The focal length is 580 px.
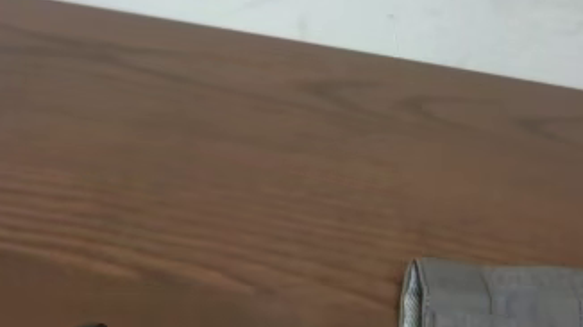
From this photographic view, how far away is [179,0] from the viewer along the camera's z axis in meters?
0.577

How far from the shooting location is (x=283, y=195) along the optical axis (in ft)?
1.274

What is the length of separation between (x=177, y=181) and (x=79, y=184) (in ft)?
0.186

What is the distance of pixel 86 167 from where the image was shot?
0.397m

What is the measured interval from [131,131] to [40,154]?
2.31 inches

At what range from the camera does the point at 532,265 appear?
0.351 metres

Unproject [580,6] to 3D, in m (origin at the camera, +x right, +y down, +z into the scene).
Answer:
(0.281, -0.154, 0.525)

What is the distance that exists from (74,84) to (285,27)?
0.659 ft

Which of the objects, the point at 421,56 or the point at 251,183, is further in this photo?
the point at 421,56

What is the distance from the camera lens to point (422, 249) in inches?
14.04

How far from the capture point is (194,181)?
39.4cm

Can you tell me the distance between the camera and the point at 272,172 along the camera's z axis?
0.410 m

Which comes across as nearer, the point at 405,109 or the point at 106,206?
the point at 106,206

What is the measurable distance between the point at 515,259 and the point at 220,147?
0.715 feet

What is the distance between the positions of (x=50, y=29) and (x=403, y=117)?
320 mm

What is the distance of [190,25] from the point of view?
588 millimetres

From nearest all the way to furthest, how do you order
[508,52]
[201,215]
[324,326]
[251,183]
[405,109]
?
[324,326] → [201,215] → [251,183] → [405,109] → [508,52]

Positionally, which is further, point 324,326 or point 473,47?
point 473,47

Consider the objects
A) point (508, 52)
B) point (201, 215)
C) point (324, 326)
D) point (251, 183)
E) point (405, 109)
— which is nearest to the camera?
point (324, 326)

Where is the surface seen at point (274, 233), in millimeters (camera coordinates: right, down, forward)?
(-9, 42, 358)

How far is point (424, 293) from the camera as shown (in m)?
0.321

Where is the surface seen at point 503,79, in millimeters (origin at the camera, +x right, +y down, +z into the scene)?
(219, -87, 572)

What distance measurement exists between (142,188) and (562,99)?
1.342ft
